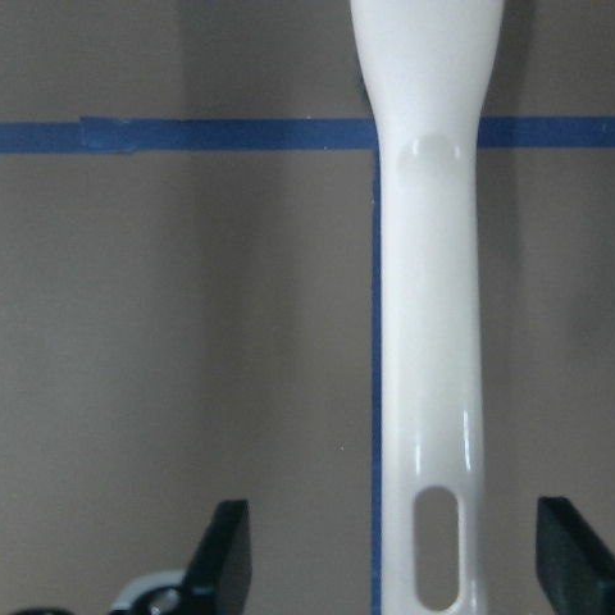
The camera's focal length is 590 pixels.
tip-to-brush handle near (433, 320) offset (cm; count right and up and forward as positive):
+1.1, +5.5, +0.3
